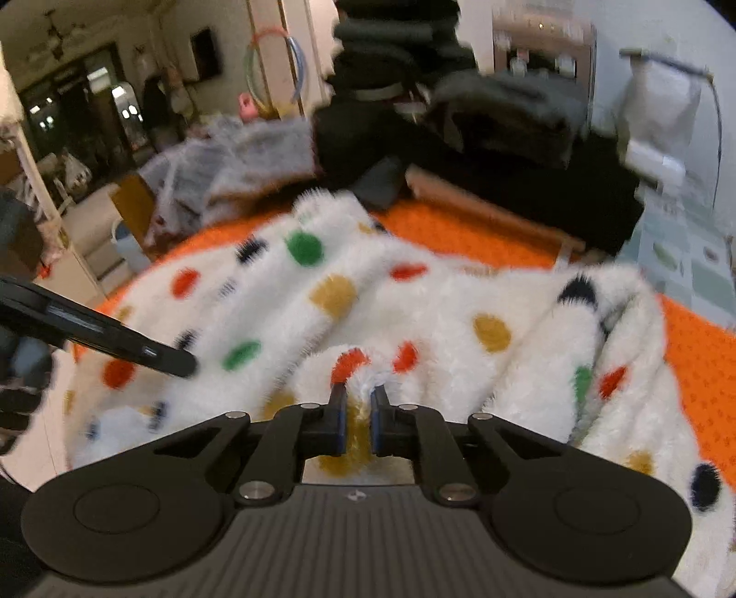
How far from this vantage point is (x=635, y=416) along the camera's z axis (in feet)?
0.525

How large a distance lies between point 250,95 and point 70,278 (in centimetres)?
233.8

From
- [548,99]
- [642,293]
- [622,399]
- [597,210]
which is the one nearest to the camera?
[622,399]

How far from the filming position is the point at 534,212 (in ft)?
1.170

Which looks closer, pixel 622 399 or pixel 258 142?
pixel 622 399

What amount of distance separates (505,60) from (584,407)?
90.3cm

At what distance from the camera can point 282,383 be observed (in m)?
0.222

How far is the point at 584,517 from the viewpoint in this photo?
0.041 metres

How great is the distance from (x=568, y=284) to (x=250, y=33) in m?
3.551

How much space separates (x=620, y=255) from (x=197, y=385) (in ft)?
1.665

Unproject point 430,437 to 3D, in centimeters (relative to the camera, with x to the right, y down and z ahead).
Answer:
(1.8, 3.2, 7.9)

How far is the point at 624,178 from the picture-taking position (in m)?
0.310

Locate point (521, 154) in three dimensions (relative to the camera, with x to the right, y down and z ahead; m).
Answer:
(0.189, -0.177, 0.334)

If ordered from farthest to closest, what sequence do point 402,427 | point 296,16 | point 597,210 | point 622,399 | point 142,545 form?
point 296,16 > point 597,210 > point 622,399 > point 402,427 > point 142,545

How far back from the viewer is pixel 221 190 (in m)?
0.492

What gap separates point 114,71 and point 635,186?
579.9 centimetres

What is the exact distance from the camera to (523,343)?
224 millimetres

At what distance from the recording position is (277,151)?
43.3 cm

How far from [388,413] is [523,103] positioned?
0.318 meters

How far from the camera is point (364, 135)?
454 mm

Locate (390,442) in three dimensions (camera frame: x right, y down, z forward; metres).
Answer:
(0.009, 0.037, 0.089)

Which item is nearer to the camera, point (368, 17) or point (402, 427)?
point (402, 427)
